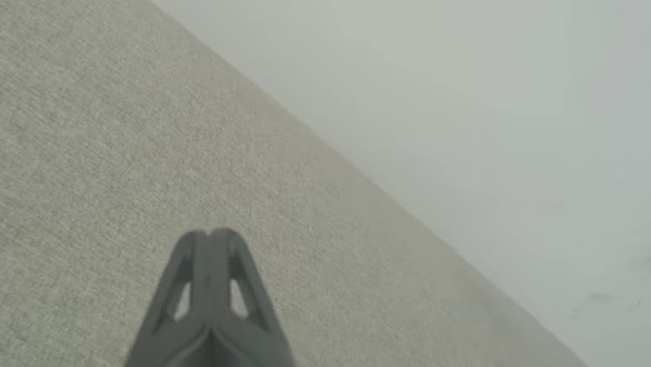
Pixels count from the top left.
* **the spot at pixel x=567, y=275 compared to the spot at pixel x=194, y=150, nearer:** spot at pixel x=194, y=150
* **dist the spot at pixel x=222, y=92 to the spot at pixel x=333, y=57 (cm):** 29.9
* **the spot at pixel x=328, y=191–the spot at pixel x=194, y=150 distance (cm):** 13.1
